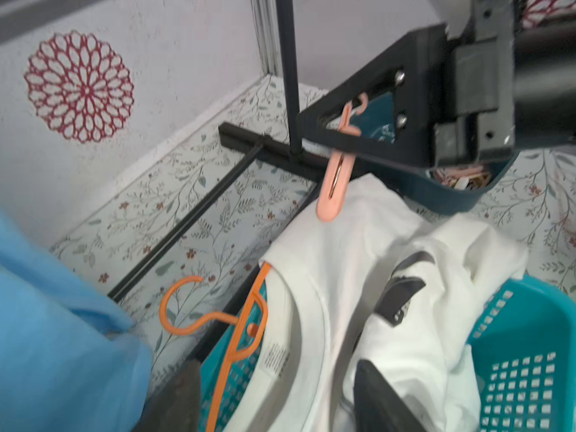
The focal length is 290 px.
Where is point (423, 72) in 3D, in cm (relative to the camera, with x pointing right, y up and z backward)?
(6.5, 6.4, -13.8)

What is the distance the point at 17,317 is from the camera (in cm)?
23.1

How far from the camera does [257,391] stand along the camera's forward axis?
266 mm

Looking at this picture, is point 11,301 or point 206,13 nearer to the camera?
point 11,301

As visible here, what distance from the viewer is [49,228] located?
0.503 metres

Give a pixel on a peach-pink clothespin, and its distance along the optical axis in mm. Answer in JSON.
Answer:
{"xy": [332, 184], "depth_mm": 191}

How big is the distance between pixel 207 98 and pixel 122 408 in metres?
0.586

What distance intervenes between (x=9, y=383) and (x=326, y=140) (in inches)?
11.57

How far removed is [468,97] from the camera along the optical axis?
0.404 feet

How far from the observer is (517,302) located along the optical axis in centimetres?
28.2

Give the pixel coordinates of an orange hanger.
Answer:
(245, 331)

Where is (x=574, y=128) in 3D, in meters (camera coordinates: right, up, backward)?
(0.124, 0.036, -0.126)

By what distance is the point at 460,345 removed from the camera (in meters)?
0.242

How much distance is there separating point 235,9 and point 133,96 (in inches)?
12.20

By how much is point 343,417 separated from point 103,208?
53.8cm

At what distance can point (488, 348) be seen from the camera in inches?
12.28

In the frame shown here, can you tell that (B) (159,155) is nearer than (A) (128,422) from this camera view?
No

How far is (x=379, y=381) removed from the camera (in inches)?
3.17

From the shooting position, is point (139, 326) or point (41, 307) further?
point (139, 326)
